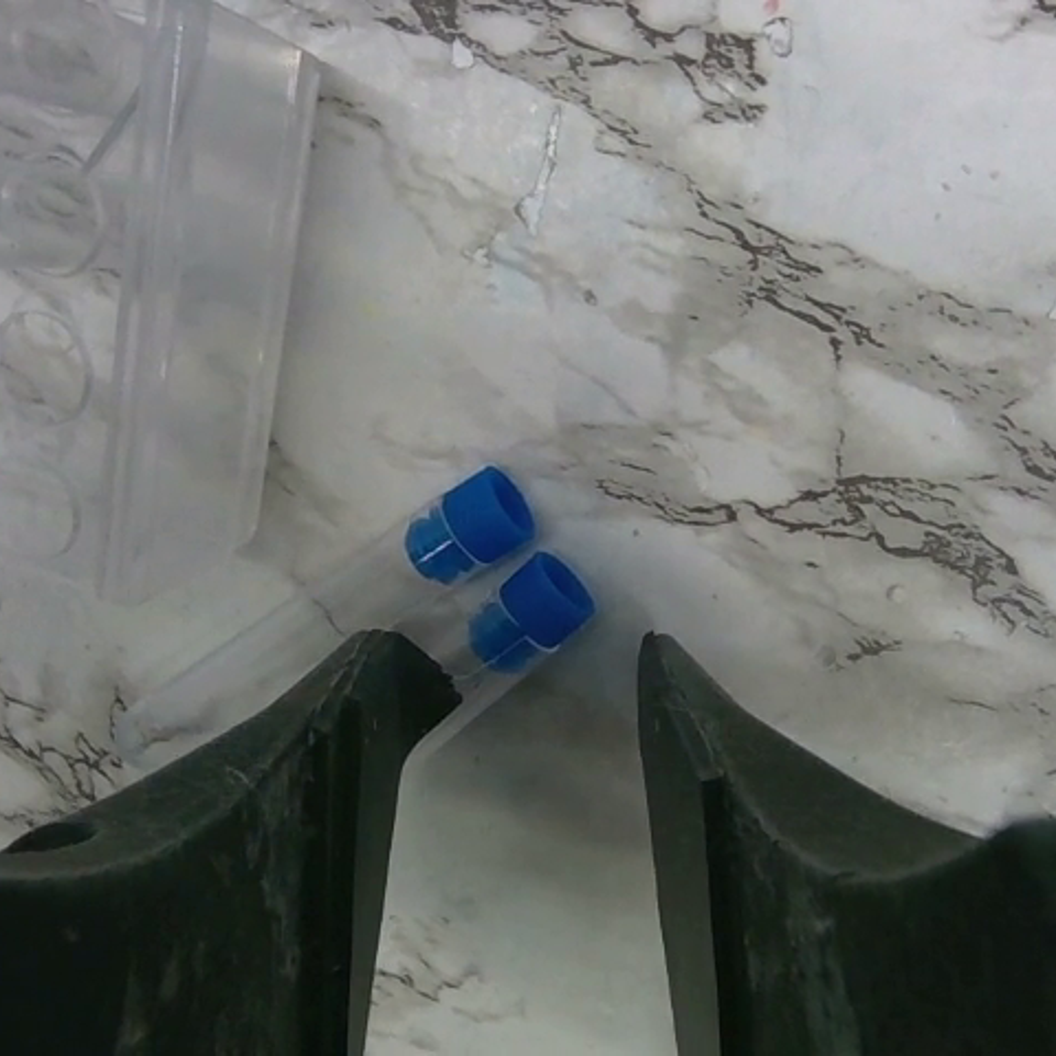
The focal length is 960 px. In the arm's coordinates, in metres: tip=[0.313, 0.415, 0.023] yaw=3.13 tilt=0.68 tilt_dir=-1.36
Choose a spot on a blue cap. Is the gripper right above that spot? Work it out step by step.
Blue cap: at (537, 610)
Where the gripper would land: (519, 654)
Gap right in the picture ≈ 0.004 m
Gap up in the picture ≈ 0.009 m
Picture right, in the arm's axes = (cos(yaw), sin(yaw)) = (cos(3.13), sin(3.13)) = (-1.000, 0.012)
Picture up, in the arm's axes = (-sin(yaw), cos(yaw)) = (-0.012, -1.000)
Move = gap right · picture right + gap up · picture up = 0.004 · (-1.000, 0.012) + 0.009 · (-0.012, -1.000) = (-0.004, -0.009) m
Goal = tip + move = (0.313, 0.415) + (-0.004, -0.009) = (0.309, 0.406) m
Length of the move = √((-0.004)² + (-0.009)²) = 0.010 m
Lined up (within 0.02 m)? 0.010 < 0.02, so yes
